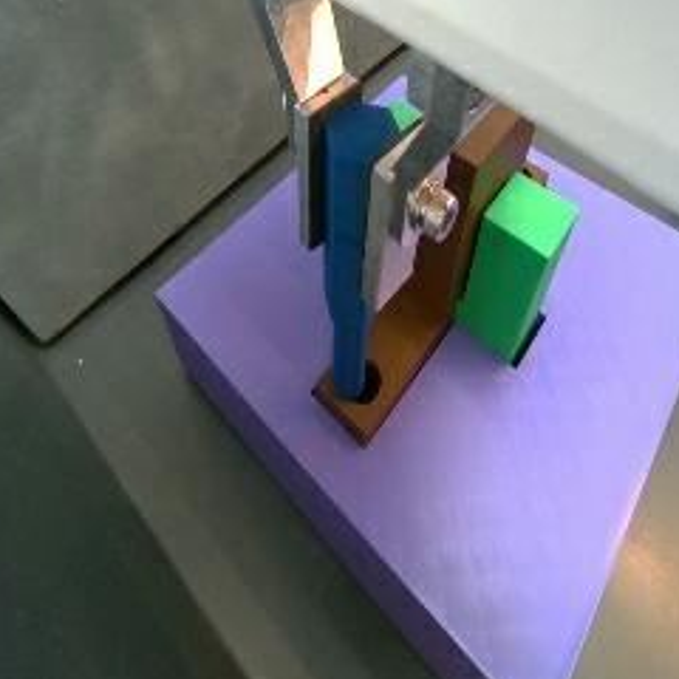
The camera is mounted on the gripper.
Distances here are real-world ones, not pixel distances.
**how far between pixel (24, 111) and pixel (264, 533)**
The distance separating pixel (24, 111) and pixel (264, 533) is roughly 255 millimeters.

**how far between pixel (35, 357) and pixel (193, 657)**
The distance separating pixel (35, 357) and pixel (193, 657) is roughly 190 millimeters.

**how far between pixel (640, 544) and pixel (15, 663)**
The distance separating pixel (640, 544) and pixel (15, 663) is roughly 270 millimeters.

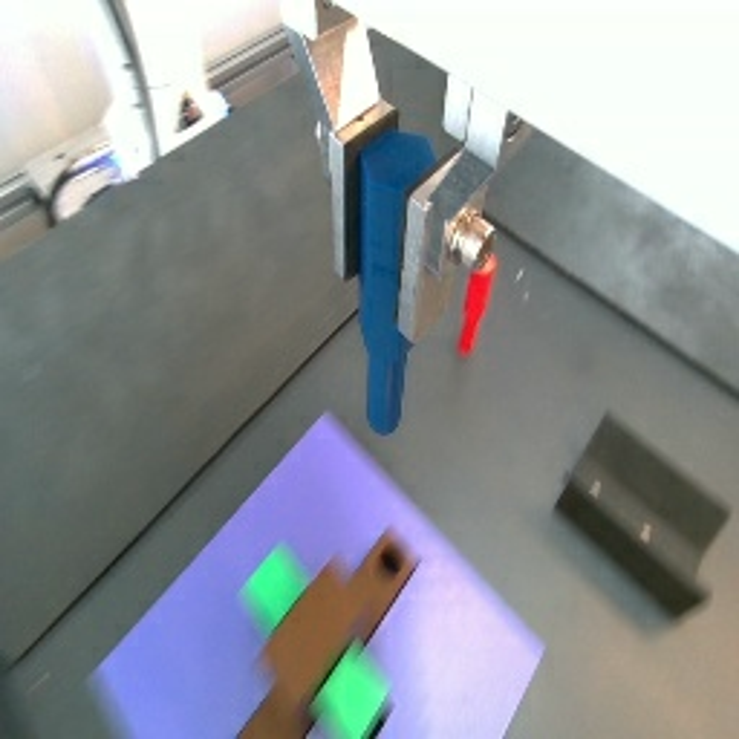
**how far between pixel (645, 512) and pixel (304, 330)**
The distance separating pixel (645, 512) and pixel (304, 330) is roughly 370 millimeters.

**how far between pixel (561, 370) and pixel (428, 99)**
The distance separating pixel (561, 370) and pixel (428, 99) is roughly 314 millimeters.

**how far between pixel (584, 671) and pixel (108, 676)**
The distance separating pixel (584, 671) and pixel (108, 676) is roughly 368 millimeters.

